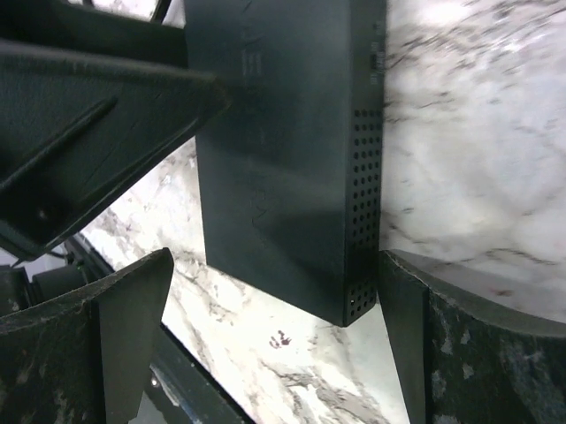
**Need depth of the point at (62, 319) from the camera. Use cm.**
Looks like 7.9 centimeters.

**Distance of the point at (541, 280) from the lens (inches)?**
It's about 4.4 inches away.

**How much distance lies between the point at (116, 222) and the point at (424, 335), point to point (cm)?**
Approximately 35.8 centimeters.

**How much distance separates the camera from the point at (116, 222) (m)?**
0.375 meters from the camera.

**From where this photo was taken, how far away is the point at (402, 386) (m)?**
That's 0.116 meters.

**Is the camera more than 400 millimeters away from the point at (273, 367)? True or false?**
false

